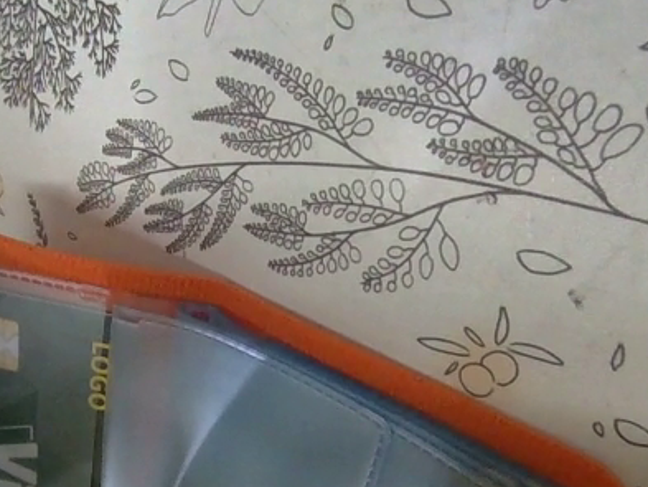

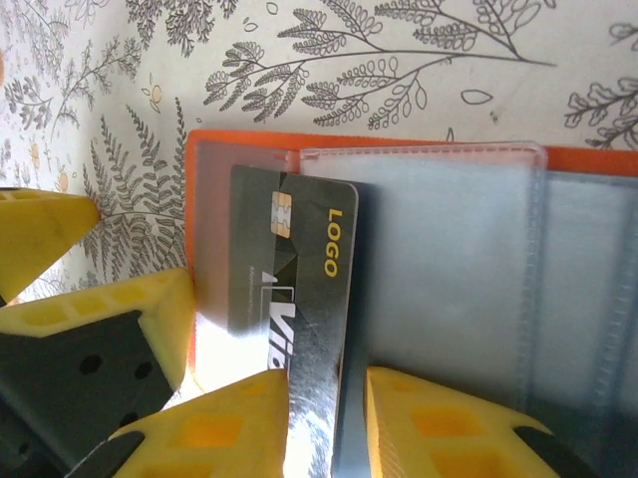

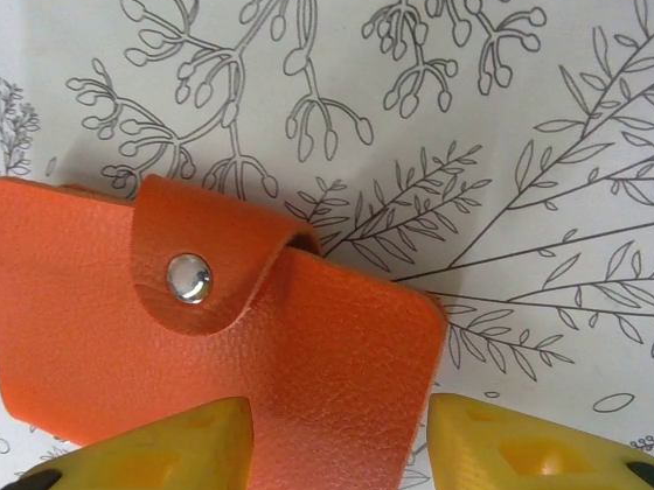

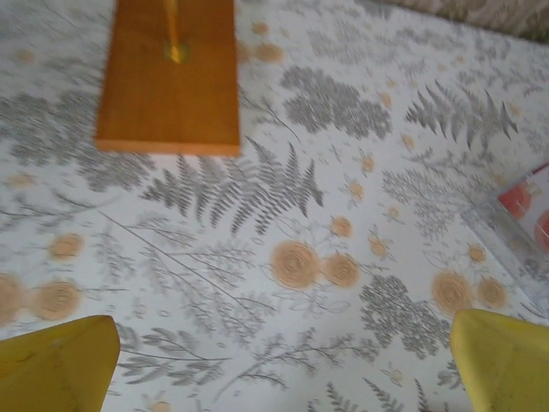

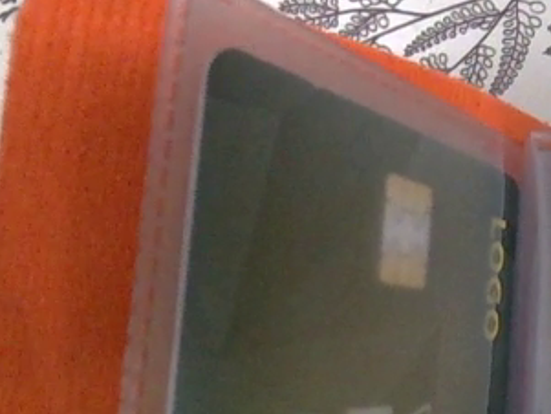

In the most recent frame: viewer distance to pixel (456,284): 3 inches.
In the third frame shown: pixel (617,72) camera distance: 3 inches.
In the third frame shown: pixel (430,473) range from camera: 4 inches.
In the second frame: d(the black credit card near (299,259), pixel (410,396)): 2 inches.
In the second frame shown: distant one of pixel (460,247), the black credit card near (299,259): The black credit card near (299,259).
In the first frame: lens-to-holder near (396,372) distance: 4 inches.
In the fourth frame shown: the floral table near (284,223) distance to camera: 11 inches.
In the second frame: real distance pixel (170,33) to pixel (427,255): 5 inches.
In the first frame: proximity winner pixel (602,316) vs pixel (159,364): Pixel (602,316).
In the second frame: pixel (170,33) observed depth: 6 inches.
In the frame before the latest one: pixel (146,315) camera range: 9 inches.
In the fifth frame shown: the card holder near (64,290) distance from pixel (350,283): 1 inch.
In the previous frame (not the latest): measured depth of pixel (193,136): 11 inches.
